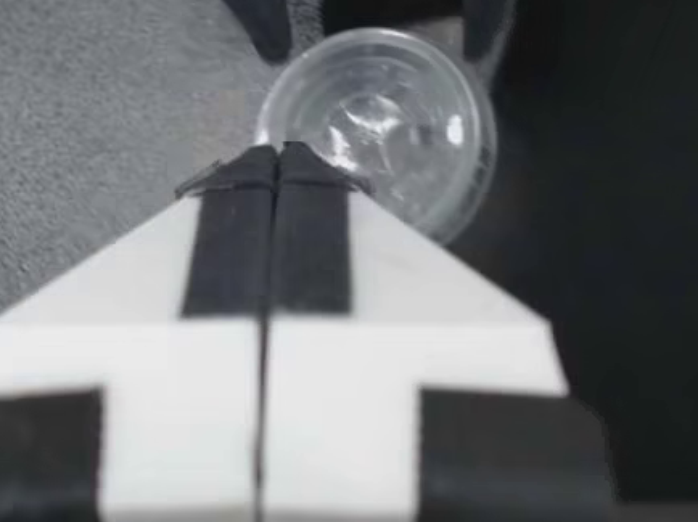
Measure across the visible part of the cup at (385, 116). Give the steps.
Real span: about 4.5 cm
Endpoints: (290, 64), (490, 173)
Span in pixels = sqrt((490 - 290)^2 + (173 - 64)^2) = 228 px
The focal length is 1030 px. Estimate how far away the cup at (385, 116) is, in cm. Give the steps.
Depth = focal length * real span / span in pixels = 1030 * 4.5 / 228 = 20.3 cm
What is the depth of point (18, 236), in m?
0.259
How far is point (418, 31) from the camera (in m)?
0.232
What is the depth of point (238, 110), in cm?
24.4
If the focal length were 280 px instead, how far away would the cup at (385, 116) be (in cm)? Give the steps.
Depth = focal length * real span / span in pixels = 280 * 4.5 / 228 = 5.5 cm
